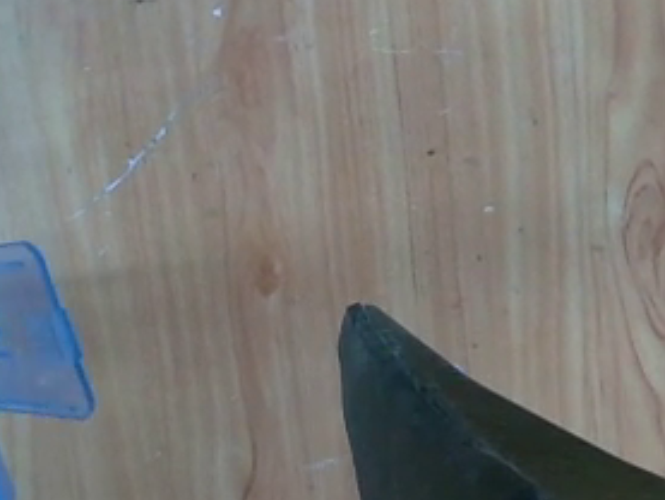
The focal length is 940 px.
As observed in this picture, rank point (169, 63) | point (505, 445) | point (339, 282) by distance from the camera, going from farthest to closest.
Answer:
point (339, 282) > point (169, 63) > point (505, 445)

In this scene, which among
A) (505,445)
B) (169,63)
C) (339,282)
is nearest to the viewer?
(505,445)

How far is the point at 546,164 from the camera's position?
0.237 metres

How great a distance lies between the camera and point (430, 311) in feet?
0.781

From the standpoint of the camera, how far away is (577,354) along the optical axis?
25.0 cm

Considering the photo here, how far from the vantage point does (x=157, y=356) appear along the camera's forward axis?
0.224m

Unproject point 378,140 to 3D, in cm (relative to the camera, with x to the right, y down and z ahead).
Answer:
(1.0, -2.6, 22.6)

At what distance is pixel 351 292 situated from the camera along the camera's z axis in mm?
232

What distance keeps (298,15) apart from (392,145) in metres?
0.038

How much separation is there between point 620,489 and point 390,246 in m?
0.152

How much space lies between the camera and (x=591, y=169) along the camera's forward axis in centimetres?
24.0

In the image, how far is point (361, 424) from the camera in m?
0.135

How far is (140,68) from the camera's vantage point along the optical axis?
0.209m

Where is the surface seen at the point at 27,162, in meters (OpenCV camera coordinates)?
(-0.070, -0.020, 0.207)

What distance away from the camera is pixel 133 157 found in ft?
0.698

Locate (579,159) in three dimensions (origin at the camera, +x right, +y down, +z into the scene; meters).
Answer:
(0.060, -0.022, 0.239)

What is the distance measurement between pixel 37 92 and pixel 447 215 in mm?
102

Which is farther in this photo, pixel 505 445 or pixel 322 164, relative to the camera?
pixel 322 164

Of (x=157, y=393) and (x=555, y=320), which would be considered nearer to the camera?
(x=157, y=393)

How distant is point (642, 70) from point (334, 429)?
115 millimetres

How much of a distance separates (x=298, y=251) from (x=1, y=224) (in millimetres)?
71

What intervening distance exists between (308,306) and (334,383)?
0.83 inches
